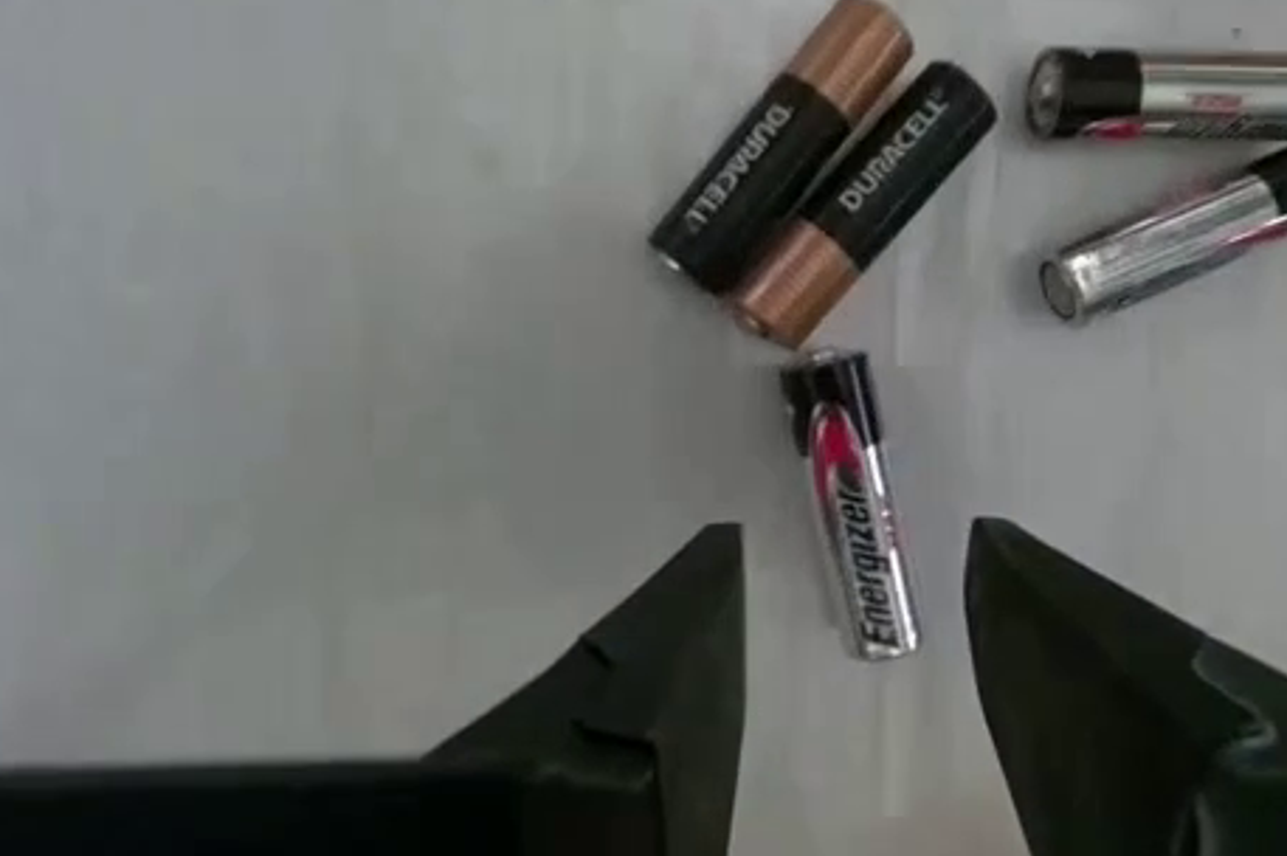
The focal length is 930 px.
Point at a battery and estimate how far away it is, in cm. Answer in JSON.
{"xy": [826, 384], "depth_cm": 14.0}
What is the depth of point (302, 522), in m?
0.141
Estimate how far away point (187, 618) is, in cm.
14.0
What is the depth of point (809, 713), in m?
0.159
